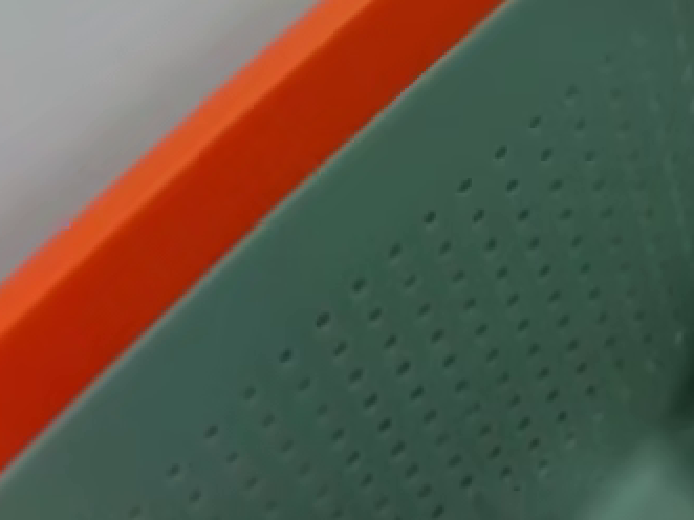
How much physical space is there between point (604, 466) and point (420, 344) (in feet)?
0.333

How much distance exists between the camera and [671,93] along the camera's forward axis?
0.275m

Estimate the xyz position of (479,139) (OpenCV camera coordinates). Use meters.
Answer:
(0.025, -0.023, 0.242)

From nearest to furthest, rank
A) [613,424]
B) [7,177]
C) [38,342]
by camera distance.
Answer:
[38,342] < [7,177] < [613,424]

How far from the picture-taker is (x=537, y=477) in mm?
320

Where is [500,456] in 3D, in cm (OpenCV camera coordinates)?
(3.6, 4.6, 30.3)

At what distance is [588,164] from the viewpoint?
26.8 cm

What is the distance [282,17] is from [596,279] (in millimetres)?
98

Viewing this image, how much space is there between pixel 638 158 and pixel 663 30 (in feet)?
0.098

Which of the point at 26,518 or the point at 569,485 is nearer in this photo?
the point at 26,518

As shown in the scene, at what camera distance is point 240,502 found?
247 millimetres

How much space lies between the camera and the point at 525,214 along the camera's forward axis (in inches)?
10.34

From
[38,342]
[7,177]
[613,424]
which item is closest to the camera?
[38,342]

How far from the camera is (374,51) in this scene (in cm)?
21.4

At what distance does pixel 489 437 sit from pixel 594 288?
0.042m

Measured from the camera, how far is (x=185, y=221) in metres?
0.204

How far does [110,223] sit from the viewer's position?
197 millimetres

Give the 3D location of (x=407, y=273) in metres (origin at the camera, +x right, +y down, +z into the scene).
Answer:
(0.012, 0.003, 0.247)

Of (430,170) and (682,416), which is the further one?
(682,416)

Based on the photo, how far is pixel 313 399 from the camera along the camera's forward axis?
24.7 cm

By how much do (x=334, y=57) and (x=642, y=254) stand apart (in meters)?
0.119

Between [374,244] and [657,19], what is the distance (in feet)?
0.255

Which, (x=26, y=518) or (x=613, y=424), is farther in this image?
(x=613, y=424)
